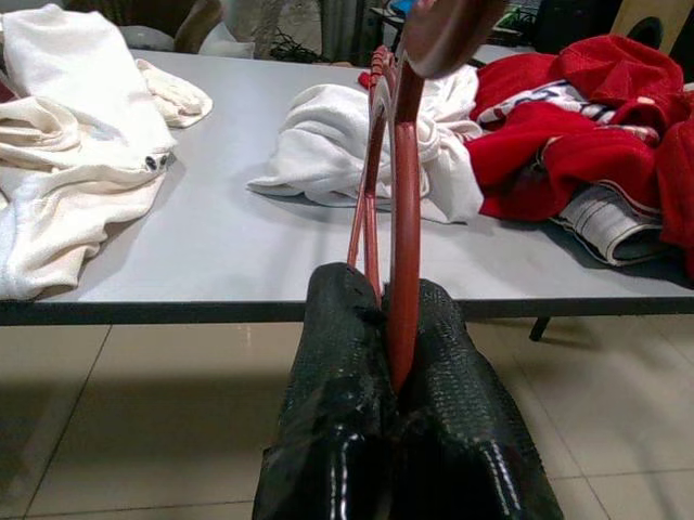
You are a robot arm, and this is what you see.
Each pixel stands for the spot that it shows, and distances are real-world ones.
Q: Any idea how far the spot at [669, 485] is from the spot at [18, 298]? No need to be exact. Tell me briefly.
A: About 1215 mm apart.
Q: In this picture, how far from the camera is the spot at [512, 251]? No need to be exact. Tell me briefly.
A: Approximately 321 mm.
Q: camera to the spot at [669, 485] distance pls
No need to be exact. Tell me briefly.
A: Somewhere near 945 mm.
